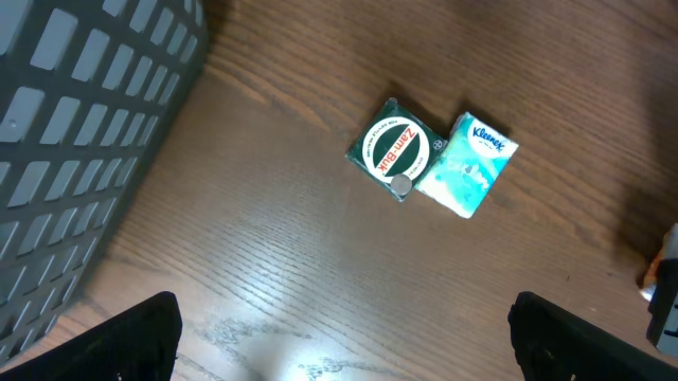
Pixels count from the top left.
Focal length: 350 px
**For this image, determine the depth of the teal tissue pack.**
That's 28.0 centimeters.

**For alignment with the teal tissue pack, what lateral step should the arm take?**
About 9.5 centimeters to the right, I think.

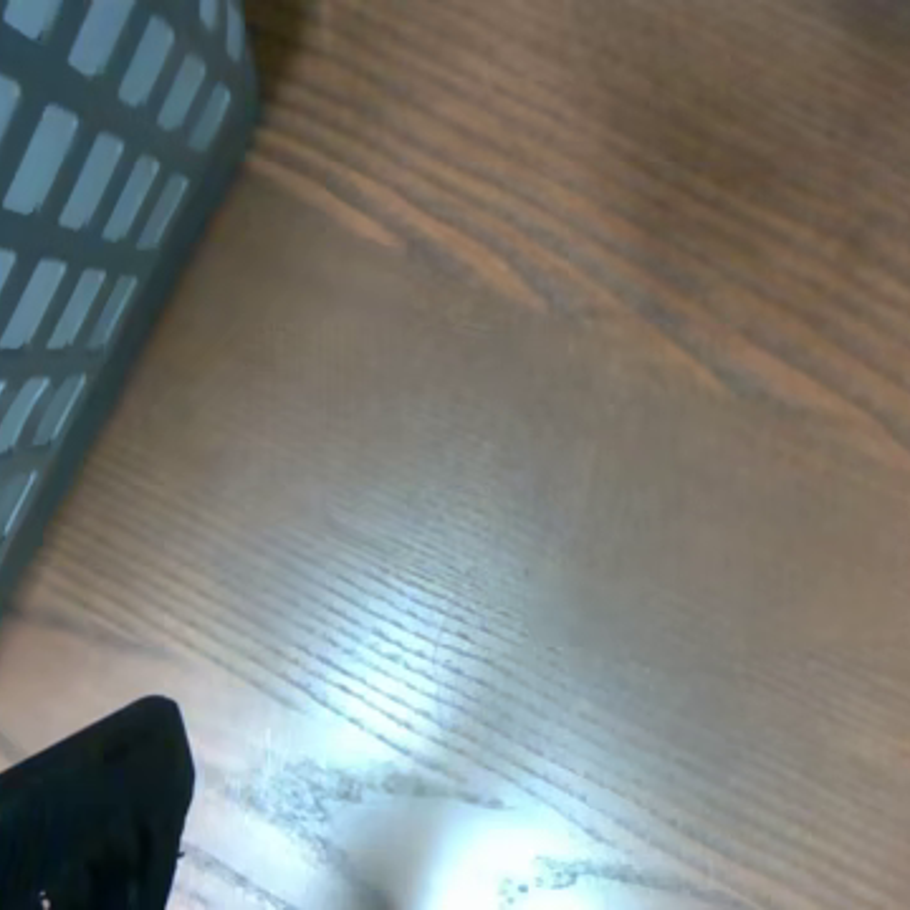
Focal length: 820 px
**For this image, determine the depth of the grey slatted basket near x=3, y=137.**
That's 17.7 centimeters.

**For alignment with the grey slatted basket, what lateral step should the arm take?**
About 12.4 centimeters to the left, I think.

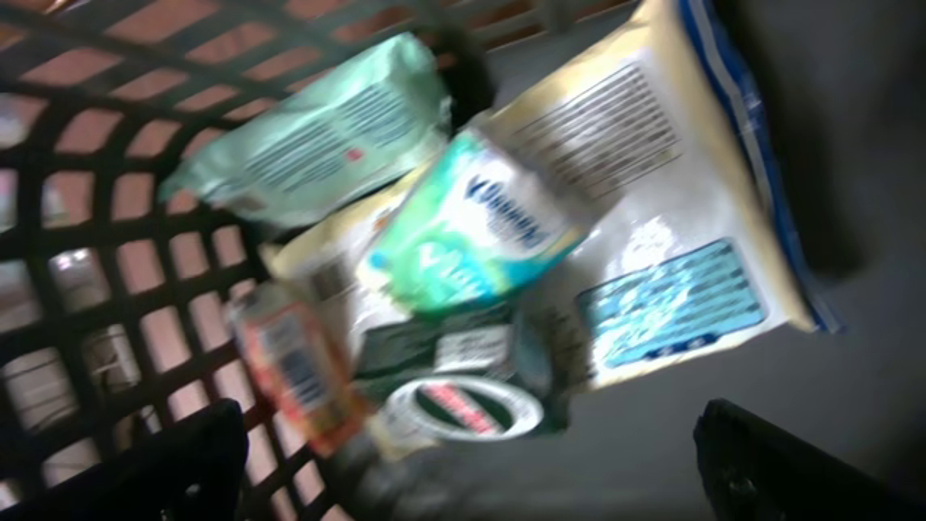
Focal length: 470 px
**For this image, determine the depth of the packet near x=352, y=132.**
That's 17.5 centimeters.

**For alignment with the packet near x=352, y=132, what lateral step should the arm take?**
About 4.2 centimeters to the left, I think.

